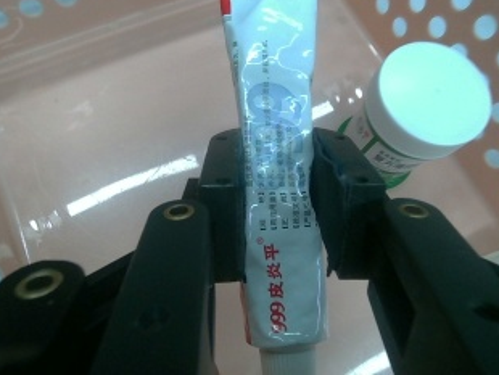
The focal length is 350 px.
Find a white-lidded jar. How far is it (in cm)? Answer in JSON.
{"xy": [425, 111], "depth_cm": 11.5}
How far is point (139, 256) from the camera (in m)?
0.06
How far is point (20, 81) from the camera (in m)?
0.16
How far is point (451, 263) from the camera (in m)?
0.06
